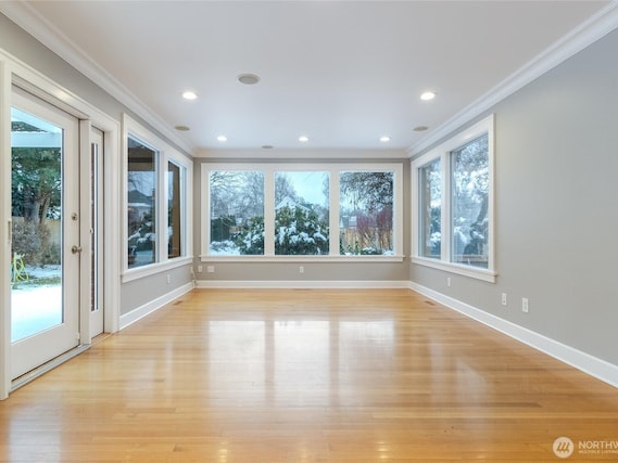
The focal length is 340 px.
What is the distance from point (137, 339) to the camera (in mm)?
3281

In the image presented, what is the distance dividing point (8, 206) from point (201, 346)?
71.7 inches

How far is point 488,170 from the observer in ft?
12.7

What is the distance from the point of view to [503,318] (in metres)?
3.55

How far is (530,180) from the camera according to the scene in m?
3.16

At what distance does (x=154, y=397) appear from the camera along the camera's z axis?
214cm

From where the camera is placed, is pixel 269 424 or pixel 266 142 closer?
pixel 269 424

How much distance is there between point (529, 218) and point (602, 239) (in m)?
0.76

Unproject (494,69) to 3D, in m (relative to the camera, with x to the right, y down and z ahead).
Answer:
(1.71, -1.49, 3.12)

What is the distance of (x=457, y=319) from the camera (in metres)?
4.09

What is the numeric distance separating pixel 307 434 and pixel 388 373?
37.8 inches

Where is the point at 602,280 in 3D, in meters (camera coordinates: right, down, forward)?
(2.10, 0.35, 2.44)

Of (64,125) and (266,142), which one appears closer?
(64,125)

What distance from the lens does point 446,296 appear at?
16.0ft

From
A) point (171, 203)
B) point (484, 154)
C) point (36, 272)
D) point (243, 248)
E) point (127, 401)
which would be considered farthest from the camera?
point (243, 248)

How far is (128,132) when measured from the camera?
3.82 metres

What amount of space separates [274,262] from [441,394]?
14.5ft

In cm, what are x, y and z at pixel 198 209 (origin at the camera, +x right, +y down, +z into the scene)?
(-207, -40, 625)

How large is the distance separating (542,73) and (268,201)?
446 cm

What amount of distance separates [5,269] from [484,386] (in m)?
3.22

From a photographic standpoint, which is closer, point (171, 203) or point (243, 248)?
point (171, 203)

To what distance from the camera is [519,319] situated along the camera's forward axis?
3.30 metres

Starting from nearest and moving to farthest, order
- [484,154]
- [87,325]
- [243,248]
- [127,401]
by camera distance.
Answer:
[127,401], [87,325], [484,154], [243,248]
